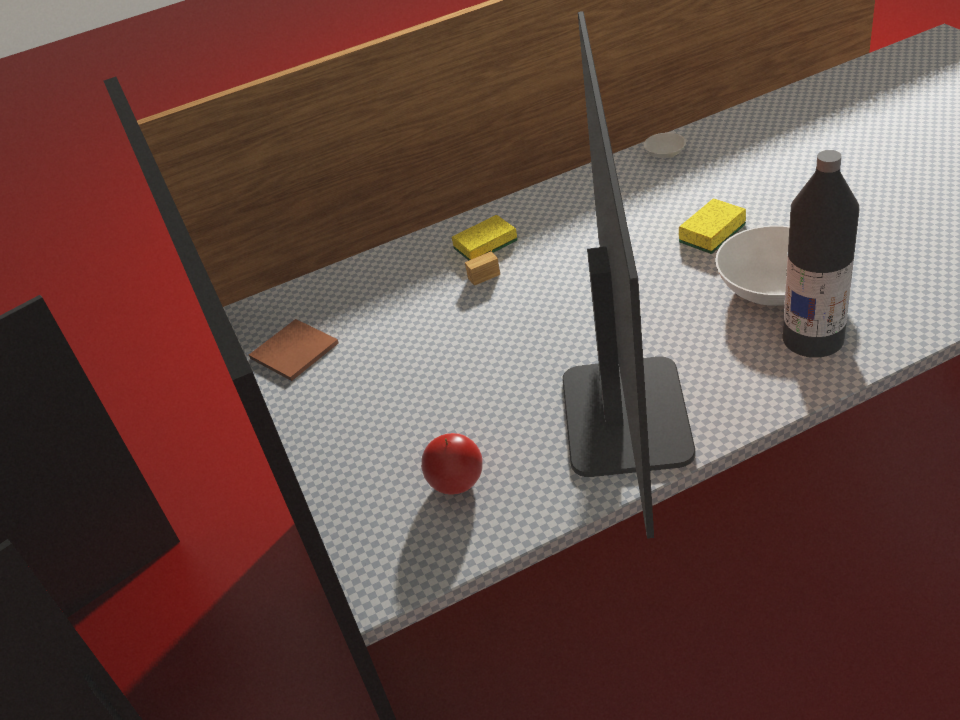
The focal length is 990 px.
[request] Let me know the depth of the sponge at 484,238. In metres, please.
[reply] About 1.76 m
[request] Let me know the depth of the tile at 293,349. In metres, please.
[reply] About 1.64 m
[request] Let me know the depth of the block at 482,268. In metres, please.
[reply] About 1.70 m
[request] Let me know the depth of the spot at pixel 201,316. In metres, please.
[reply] About 3.22 m
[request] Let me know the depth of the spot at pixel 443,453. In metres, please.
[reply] About 1.32 m
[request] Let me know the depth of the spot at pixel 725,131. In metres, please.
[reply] About 1.96 m
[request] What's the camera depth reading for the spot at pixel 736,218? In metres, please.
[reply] About 1.69 m
